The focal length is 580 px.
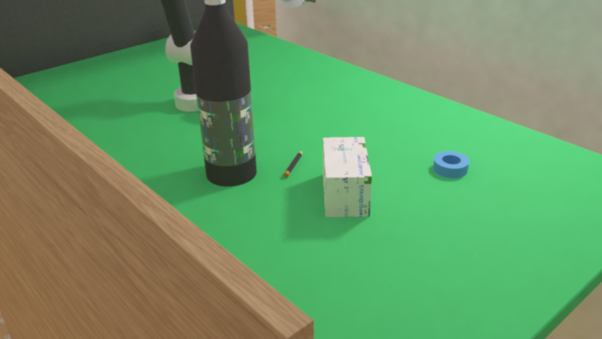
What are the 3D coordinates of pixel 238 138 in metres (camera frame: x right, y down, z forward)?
(-0.101, -0.049, 0.936)

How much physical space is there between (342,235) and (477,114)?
19.36 inches

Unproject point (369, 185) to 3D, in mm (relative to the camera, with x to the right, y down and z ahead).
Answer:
(102, 24, 866)

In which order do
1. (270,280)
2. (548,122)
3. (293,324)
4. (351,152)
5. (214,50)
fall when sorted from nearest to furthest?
1. (293,324)
2. (270,280)
3. (214,50)
4. (351,152)
5. (548,122)

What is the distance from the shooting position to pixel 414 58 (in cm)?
153.1

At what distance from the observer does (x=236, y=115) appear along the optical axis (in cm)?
91.4

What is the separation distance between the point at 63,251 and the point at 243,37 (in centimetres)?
40.4

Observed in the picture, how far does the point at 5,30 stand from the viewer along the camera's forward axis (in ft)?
4.460

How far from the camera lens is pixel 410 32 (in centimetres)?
150.9

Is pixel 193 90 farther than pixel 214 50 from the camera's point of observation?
Yes

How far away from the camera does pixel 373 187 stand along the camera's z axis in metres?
0.964

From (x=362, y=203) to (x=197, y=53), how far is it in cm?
33.4

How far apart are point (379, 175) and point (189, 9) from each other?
92.9 cm

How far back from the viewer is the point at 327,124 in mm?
1167

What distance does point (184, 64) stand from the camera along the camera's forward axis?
118.5cm

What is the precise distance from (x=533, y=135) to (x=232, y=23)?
2.015ft

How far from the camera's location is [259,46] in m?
1.573

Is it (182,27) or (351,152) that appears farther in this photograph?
(182,27)

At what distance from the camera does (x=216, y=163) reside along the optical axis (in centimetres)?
95.8

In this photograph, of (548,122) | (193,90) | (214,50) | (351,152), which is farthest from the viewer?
(548,122)

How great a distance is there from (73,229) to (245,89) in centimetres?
38.2

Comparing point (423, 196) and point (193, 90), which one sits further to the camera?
point (193, 90)

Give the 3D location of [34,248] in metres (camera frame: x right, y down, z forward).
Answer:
(-0.383, 0.113, 0.838)
